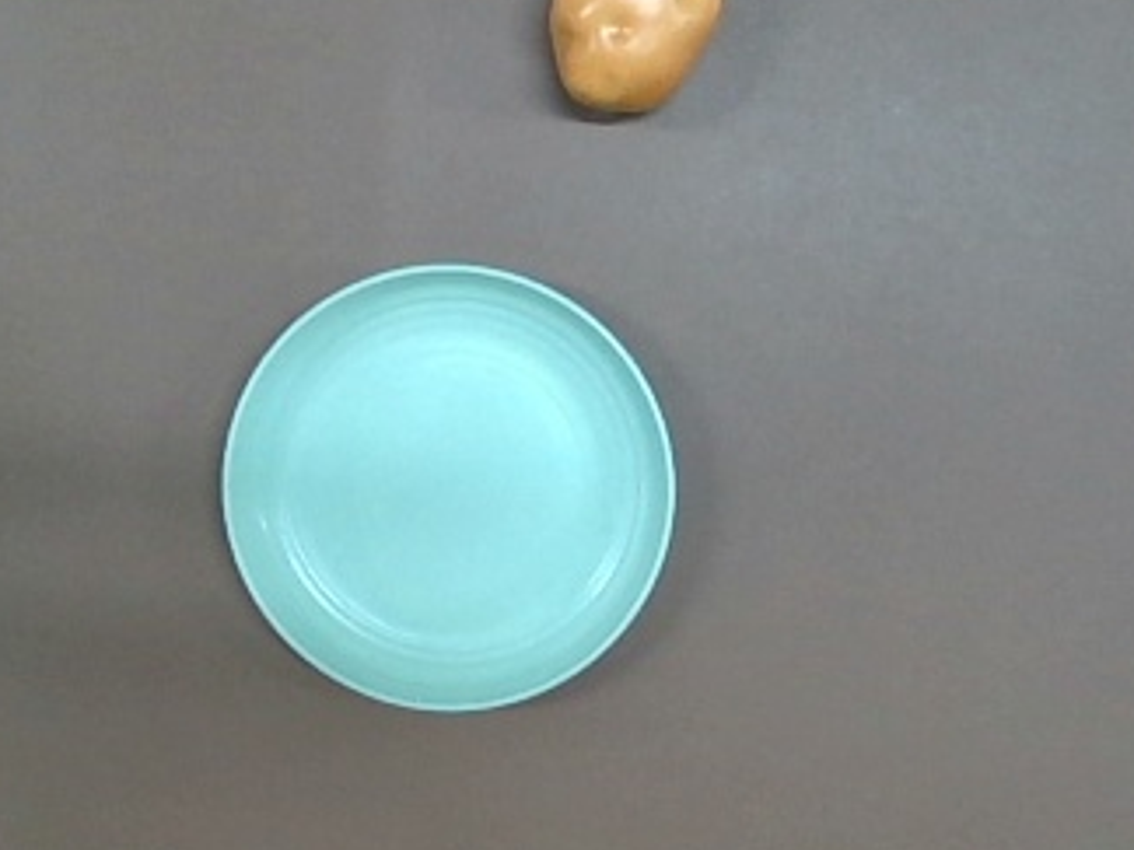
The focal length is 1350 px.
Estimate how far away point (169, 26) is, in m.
0.591
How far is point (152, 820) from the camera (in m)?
0.633
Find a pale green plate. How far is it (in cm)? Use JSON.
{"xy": [449, 449], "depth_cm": 60.5}
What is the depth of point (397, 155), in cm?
59.8
